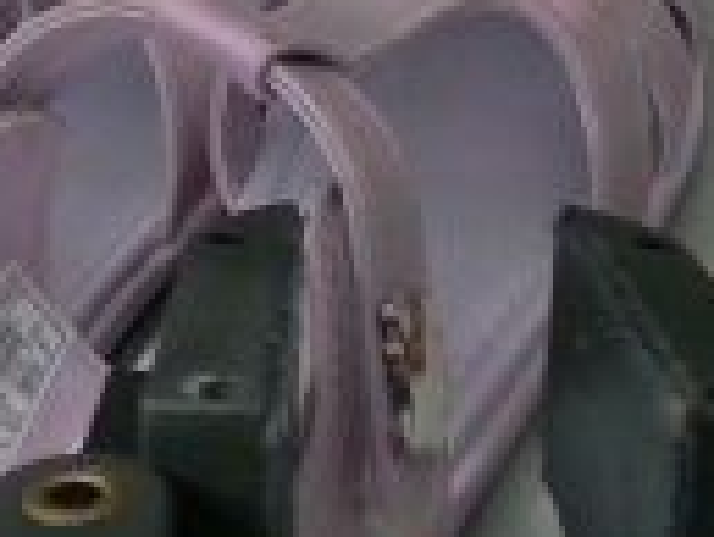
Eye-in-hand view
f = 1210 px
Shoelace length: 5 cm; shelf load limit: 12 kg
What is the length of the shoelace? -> The shoelace is 5 cm long.
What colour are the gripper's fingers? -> The gripper's fingers are a dark, blackish green-grey.
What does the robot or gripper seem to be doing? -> It seems to be gripping or about to grip a strap of a sandal.
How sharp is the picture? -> Blurry and low resolution.
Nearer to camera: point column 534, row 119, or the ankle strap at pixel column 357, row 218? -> The ankle strap at pixel column 357, row 218.
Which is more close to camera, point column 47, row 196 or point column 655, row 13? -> Point column 47, row 196.
